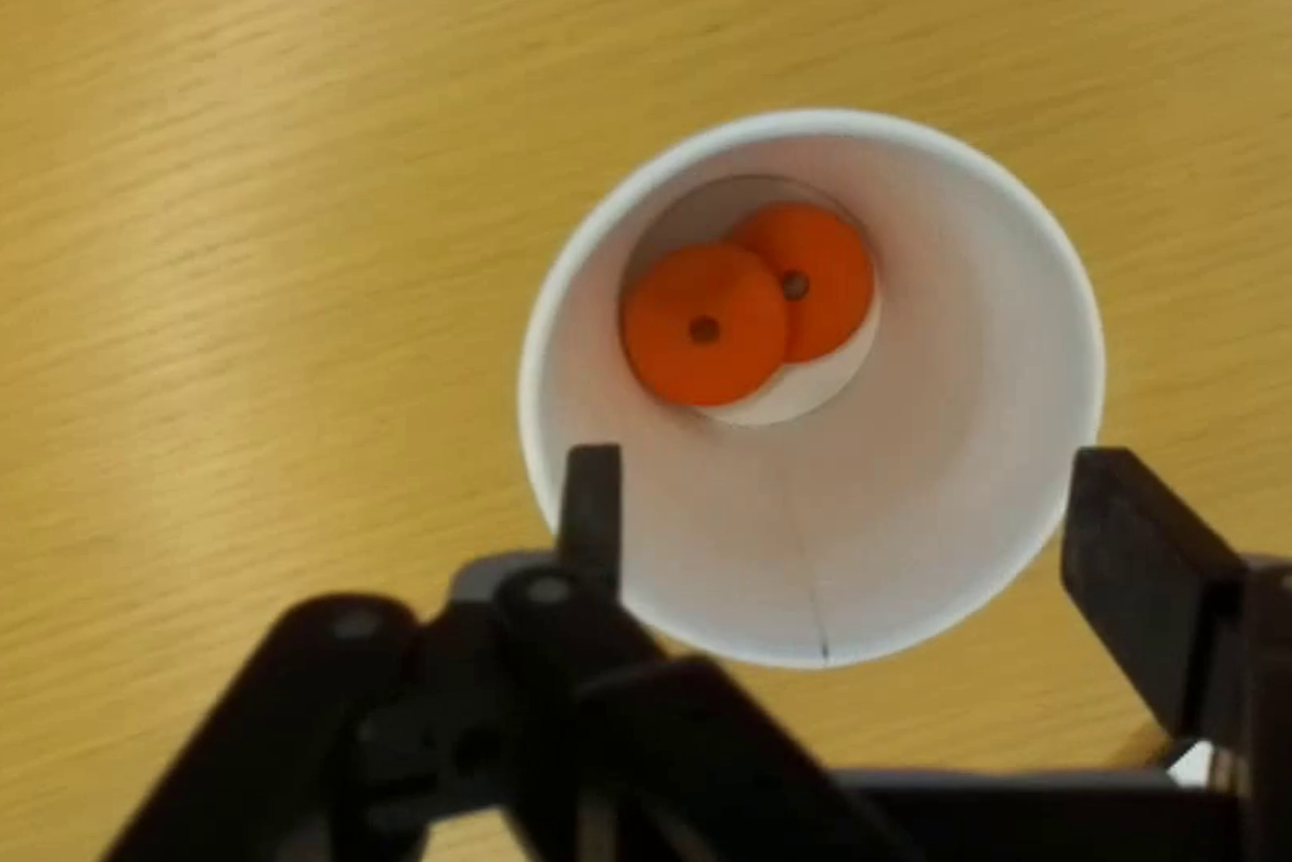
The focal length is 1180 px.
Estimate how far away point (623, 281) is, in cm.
27.5
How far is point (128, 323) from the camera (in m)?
0.292
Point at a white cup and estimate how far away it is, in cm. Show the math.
Location: (1025, 404)
Endpoints: (620, 185), (1009, 583)
Size in pixels = √((1009 − 620)² + (583 − 185)²) = 557 px
Real size ≈ 8.7 cm
Distance = focal length × real size ÷ size in pixels = 1180 × 8.7 ÷ 557 = 18.4 cm
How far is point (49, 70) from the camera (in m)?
0.282
